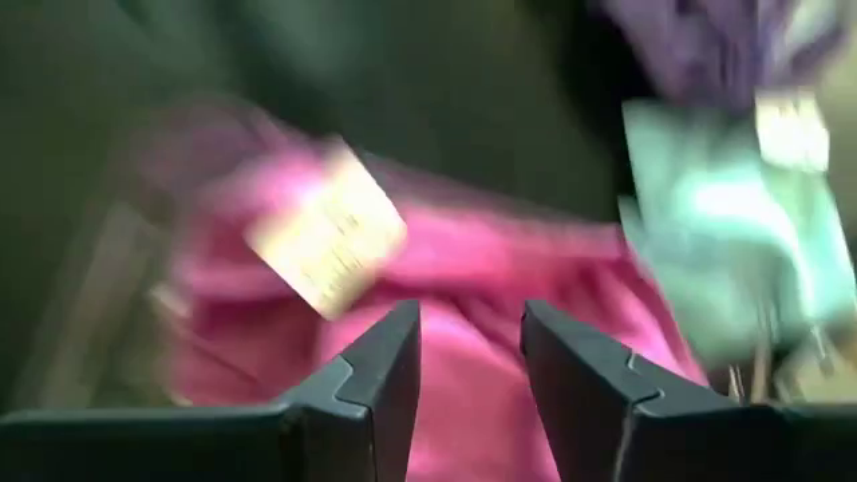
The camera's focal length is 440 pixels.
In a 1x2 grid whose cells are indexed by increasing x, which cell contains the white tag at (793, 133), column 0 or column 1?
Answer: column 1
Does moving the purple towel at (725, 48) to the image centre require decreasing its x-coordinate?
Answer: yes
